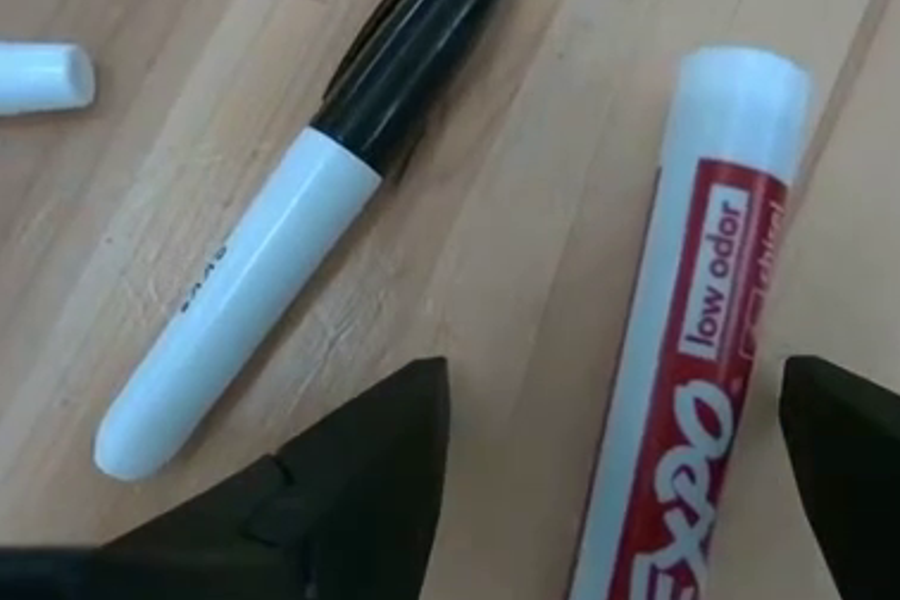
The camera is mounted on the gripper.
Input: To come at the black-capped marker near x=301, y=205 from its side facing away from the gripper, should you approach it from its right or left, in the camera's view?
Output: left
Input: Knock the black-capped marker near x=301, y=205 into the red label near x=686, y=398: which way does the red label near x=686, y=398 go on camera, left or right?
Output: right
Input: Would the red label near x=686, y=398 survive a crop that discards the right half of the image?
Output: no
